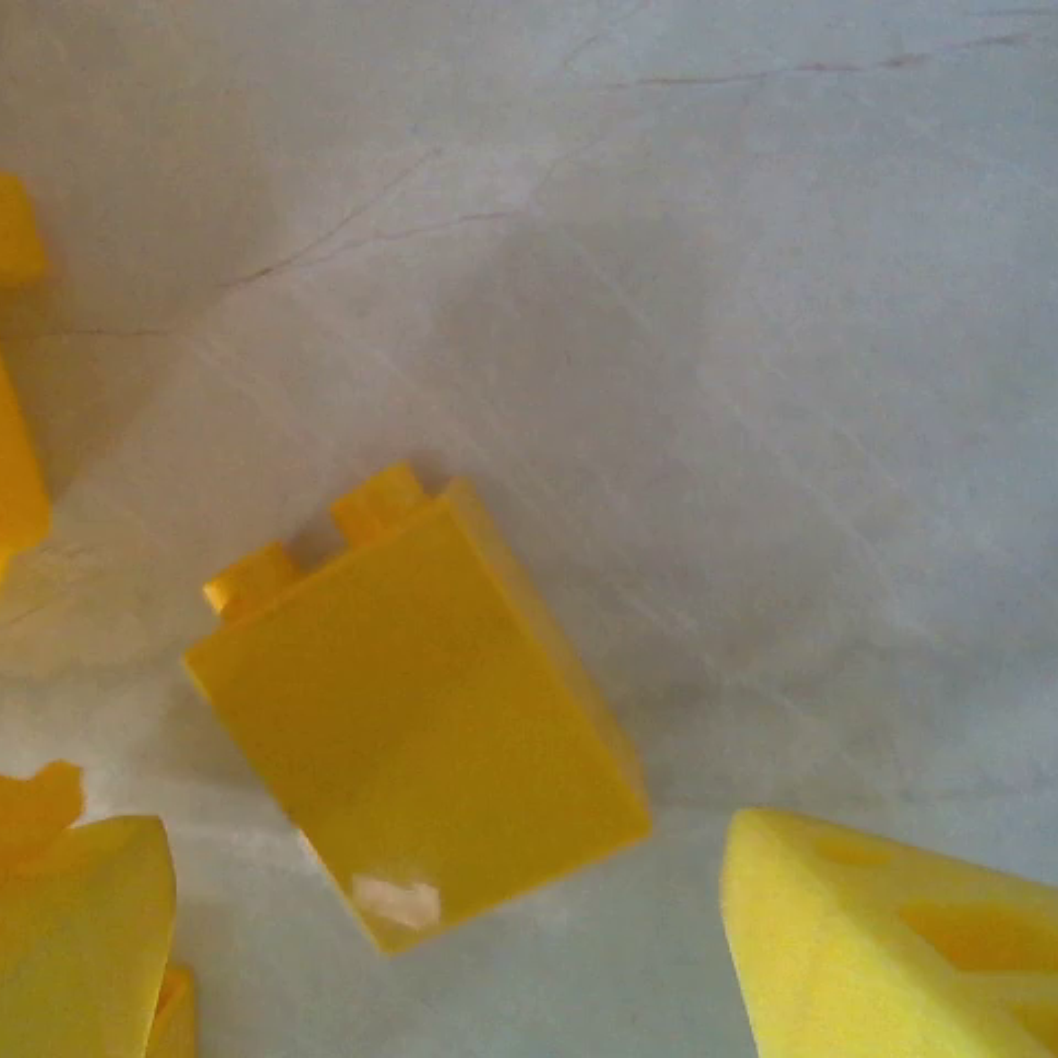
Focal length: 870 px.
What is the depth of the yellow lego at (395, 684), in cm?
8.7
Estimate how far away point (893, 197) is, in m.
0.08
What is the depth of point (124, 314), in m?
0.10
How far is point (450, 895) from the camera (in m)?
0.09
